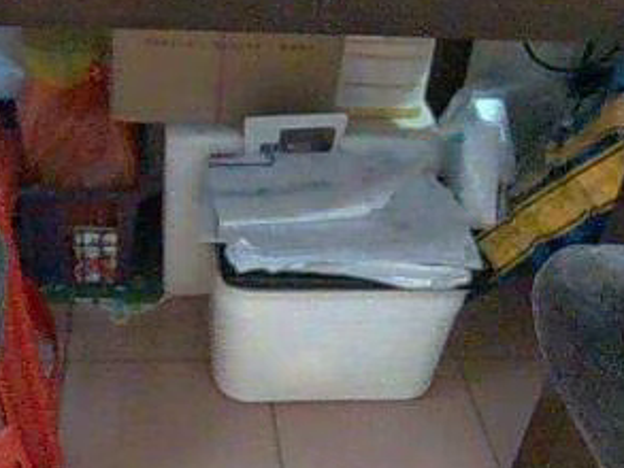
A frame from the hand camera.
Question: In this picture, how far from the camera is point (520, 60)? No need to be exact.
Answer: Approximately 52 in.

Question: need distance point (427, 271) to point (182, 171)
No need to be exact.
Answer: Approximately 14 in.

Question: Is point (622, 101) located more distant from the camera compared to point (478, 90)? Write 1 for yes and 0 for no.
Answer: 0

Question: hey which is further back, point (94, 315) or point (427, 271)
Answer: Point (94, 315).

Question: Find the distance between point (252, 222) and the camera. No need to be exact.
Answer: Approximately 40 in.

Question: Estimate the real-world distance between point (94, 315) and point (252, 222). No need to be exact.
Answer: Approximately 14 in.

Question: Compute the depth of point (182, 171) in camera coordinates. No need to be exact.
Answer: Approximately 45 in.

